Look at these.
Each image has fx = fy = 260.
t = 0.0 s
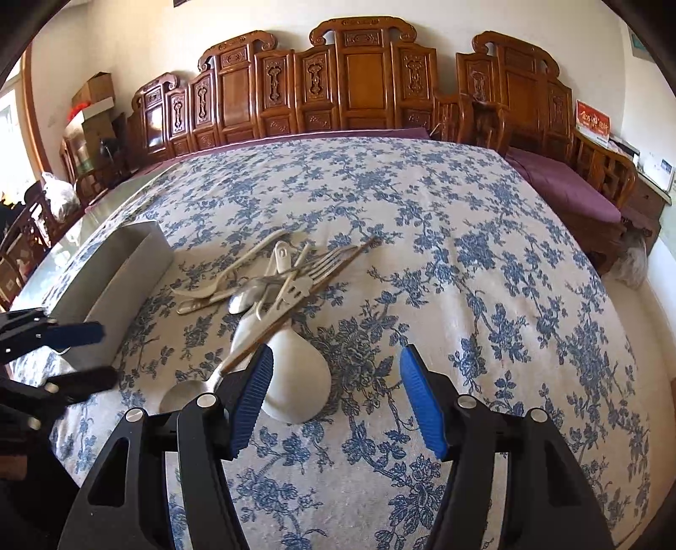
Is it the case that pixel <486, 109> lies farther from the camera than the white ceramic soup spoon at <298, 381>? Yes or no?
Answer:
yes
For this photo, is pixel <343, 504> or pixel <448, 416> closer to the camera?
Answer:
pixel <448, 416>
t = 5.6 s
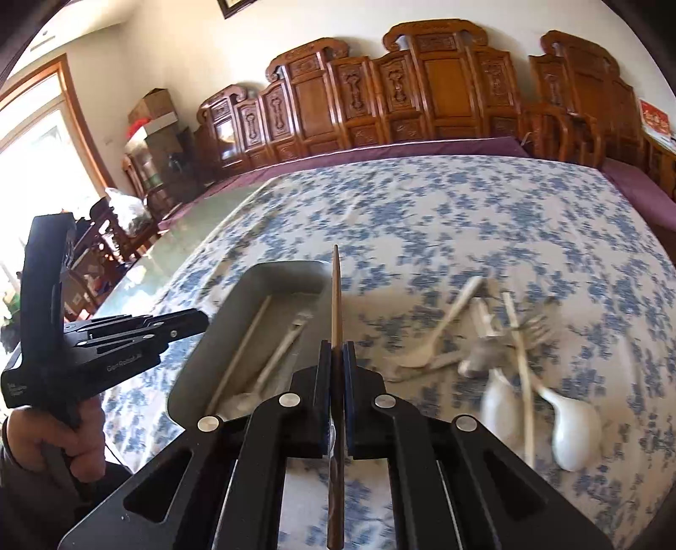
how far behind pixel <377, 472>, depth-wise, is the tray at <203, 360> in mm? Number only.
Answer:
82
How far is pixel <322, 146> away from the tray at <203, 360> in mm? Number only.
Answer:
1339
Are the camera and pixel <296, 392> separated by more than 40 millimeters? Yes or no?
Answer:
yes
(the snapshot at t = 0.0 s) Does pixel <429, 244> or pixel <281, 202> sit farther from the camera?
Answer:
pixel <281, 202>
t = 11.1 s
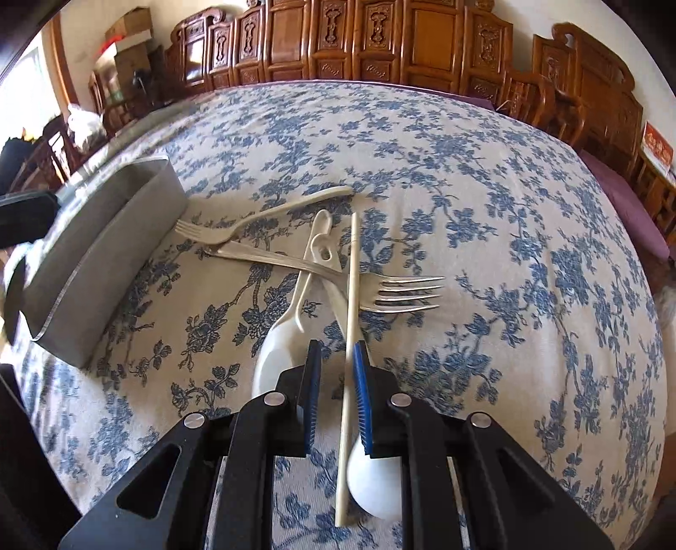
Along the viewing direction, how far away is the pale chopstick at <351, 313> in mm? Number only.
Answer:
144
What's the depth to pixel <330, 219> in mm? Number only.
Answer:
194
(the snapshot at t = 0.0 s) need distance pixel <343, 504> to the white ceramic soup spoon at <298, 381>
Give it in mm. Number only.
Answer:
85
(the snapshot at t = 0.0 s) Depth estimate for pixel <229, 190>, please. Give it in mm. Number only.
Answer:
428
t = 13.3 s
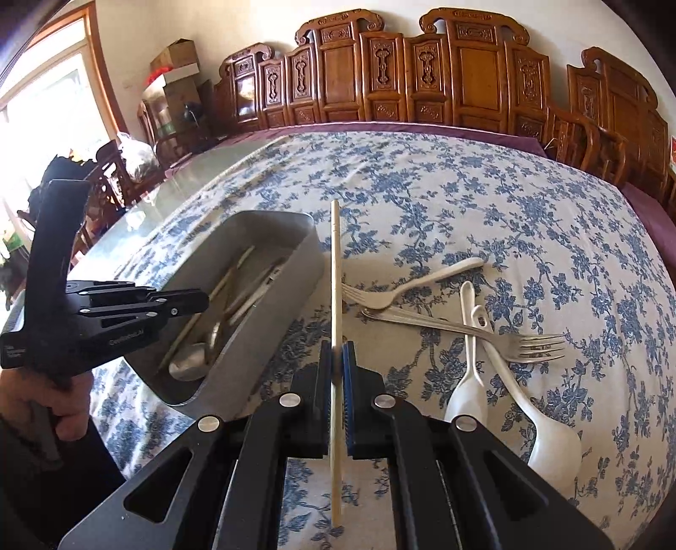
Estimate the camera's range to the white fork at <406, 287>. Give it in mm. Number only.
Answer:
228
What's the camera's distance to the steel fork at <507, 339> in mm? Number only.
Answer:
174
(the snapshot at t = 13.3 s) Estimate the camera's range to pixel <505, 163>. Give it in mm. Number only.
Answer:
393
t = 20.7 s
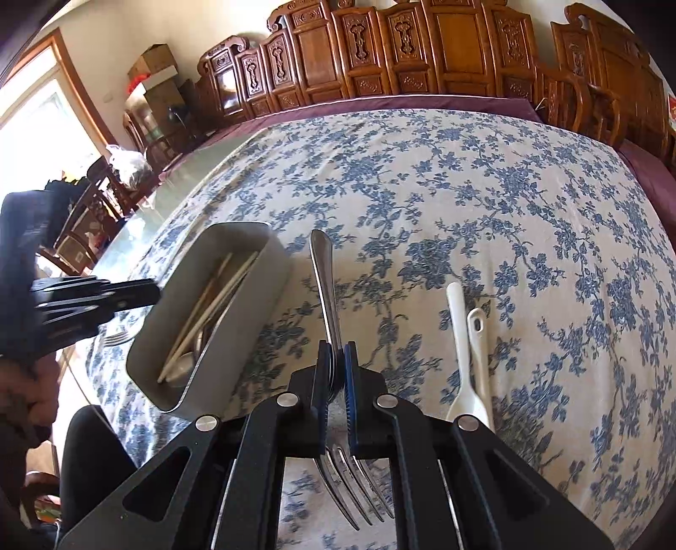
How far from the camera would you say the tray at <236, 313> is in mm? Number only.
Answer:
209
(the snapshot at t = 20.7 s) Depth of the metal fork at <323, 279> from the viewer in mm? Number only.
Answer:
144
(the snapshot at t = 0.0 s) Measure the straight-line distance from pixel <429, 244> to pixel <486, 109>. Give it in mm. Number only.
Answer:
719
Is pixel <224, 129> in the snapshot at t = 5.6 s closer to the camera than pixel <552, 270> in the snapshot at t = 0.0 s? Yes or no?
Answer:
no
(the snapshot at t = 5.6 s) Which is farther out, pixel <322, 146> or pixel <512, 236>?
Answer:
pixel <322, 146>
